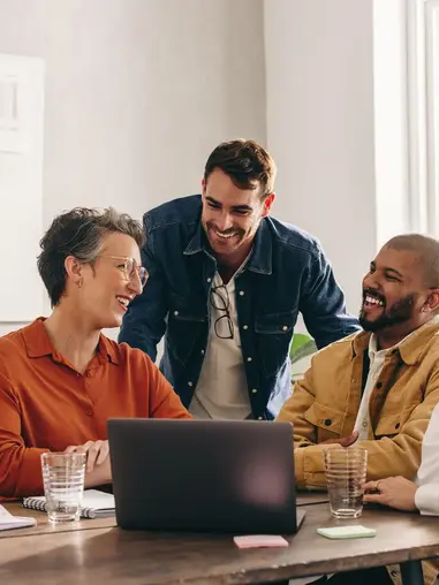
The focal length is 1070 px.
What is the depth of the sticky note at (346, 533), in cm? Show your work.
Endpoints: (318, 534), (375, 530)
Actual size ~ 9.2 cm
Apparent size = sqrt((375 - 318)**2 + (534 - 530)**2) = 57 px
Depth = focal length * actual size / apparent size = 1070 * 9.2 / 57 = 172.7 cm
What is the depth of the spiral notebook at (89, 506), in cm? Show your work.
Endpoints: (23, 507), (113, 496)
Actual size ~ 17.1 cm
Apparent size = sqrt((113 - 23)**2 + (507 - 496)**2) = 91 px
Depth = focal length * actual size / apparent size = 1070 * 17.1 / 91 = 201.1 cm
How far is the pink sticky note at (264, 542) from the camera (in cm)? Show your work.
Endpoints: (233, 542), (287, 540)
Actual size ~ 8.1 cm
Apparent size = sqrt((287 - 233)**2 + (542 - 540)**2) = 54 px
Depth = focal length * actual size / apparent size = 1070 * 8.1 / 54 = 160.5 cm
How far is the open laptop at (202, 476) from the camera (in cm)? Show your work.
Endpoints: (111, 475), (295, 477)
Actual size ~ 29.2 cm
Apparent size = sqrt((295 - 111)**2 + (477 - 475)**2) = 184 px
Depth = focal length * actual size / apparent size = 1070 * 29.2 / 184 = 169.8 cm
